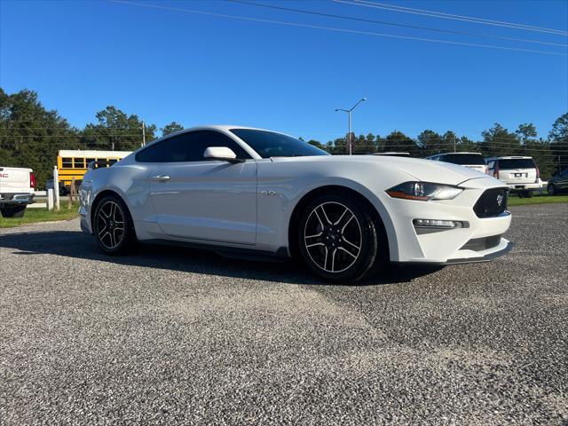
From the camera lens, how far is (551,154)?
2872 inches

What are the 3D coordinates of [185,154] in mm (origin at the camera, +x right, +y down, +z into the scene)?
(-1120, -658, 4824)

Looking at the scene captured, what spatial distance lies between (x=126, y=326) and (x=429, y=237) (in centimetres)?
226

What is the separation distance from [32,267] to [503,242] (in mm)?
4760

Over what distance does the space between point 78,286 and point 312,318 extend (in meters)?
2.21

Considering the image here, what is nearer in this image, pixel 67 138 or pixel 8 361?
pixel 8 361

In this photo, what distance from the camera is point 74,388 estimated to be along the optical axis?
75.4 inches

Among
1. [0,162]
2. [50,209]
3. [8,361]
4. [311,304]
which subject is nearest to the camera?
[8,361]

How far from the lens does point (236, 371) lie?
2.05 metres

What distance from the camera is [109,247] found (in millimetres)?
5250

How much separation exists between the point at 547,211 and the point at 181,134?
9.91 m

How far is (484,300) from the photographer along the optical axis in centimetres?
313

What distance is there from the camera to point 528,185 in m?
18.1

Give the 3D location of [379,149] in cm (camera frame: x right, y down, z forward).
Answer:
(1776, -1181, 7938)

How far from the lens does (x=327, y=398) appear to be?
5.88 feet

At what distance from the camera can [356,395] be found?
1.81 meters

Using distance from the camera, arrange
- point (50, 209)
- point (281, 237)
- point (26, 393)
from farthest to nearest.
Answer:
point (50, 209), point (281, 237), point (26, 393)

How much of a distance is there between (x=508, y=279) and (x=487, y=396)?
228 centimetres

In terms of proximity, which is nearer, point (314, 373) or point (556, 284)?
point (314, 373)

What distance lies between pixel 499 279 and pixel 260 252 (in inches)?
84.4

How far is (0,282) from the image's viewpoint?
12.9ft

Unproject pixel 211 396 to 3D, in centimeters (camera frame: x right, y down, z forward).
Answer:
(-31, 78, 183)

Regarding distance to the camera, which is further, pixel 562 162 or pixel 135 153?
pixel 562 162
